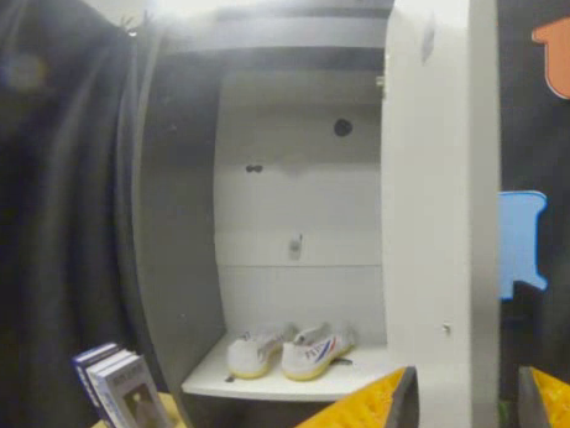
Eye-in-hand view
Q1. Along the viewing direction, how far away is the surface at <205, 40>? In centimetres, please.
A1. 57 cm

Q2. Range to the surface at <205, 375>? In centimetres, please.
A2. 61 cm

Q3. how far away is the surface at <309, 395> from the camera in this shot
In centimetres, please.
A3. 54 cm

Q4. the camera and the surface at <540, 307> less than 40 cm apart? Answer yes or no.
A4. no

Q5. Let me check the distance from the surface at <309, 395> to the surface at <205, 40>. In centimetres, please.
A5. 61 cm

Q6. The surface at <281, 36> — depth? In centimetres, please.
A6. 56 cm

